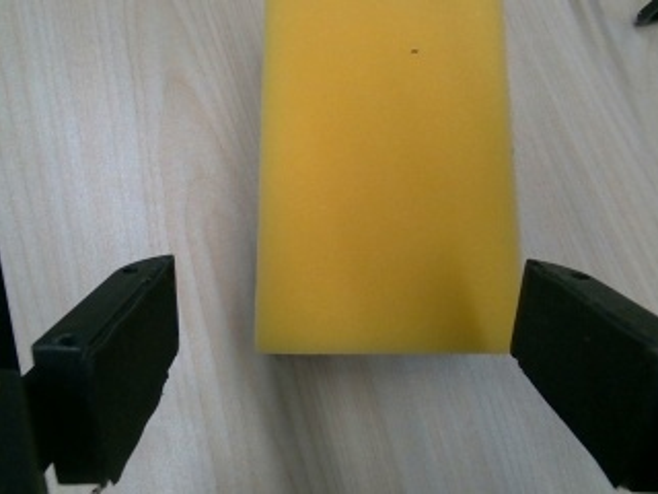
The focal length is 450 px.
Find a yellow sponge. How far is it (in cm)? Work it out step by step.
Pixel: (387, 258)
Edges: (262, 177), (510, 177)
Apparent size = 510 - 262 = 248 px
Real size ~ 6.7 cm
Depth = focal length * real size / apparent size = 450 * 6.7 / 248 = 12.2 cm
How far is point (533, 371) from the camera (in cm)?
8.7
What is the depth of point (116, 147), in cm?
15.4
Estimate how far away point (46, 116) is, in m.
0.15
